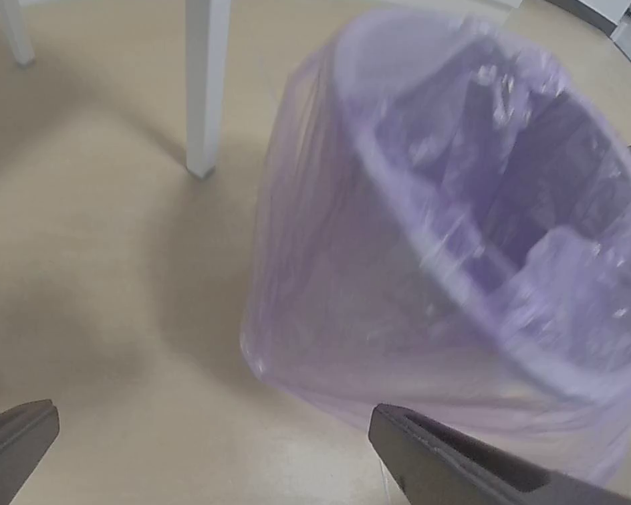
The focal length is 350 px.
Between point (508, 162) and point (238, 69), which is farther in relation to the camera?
point (238, 69)

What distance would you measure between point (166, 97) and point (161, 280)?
26.6 centimetres

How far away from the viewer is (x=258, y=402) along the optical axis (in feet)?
0.969

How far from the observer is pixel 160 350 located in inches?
11.15

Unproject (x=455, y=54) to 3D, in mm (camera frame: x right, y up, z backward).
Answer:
(84, 107, -179)

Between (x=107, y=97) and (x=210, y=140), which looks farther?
(x=107, y=97)

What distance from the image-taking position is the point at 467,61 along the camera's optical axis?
18.3 centimetres

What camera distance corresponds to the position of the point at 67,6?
0.453 meters

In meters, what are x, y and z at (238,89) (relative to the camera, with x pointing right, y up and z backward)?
(-0.101, 0.235, -0.458)

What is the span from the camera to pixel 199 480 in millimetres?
250

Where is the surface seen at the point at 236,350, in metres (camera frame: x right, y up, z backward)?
(-0.069, -0.091, -0.308)

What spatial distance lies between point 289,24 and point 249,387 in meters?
0.615

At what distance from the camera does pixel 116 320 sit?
10.99 inches

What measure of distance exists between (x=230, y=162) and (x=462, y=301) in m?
0.344

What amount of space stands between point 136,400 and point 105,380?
0.108ft

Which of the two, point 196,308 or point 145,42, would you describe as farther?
point 145,42

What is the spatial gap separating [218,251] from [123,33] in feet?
1.434

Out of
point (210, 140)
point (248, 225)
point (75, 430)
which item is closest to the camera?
point (75, 430)

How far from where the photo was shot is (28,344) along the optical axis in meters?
0.239

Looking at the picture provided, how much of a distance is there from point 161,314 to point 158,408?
86 mm

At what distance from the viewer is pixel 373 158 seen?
11.6 cm

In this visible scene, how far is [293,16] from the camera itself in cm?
59.8

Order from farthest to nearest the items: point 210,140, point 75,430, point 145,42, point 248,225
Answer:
point 145,42 > point 248,225 > point 210,140 > point 75,430
